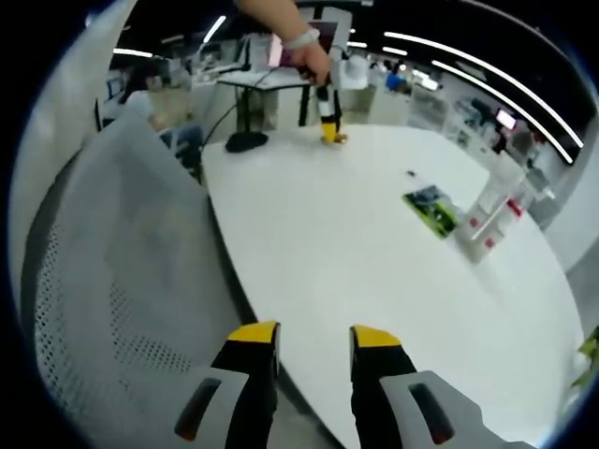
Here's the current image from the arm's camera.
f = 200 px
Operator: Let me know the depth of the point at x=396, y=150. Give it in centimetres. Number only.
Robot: 50.2
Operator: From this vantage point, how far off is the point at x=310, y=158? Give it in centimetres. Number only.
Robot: 39.2
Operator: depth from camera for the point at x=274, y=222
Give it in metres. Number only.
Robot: 0.268
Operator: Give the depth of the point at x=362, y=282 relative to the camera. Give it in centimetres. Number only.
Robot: 22.5
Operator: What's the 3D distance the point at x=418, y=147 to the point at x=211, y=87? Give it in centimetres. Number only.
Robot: 158.0
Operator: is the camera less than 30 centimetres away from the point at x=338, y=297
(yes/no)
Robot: yes
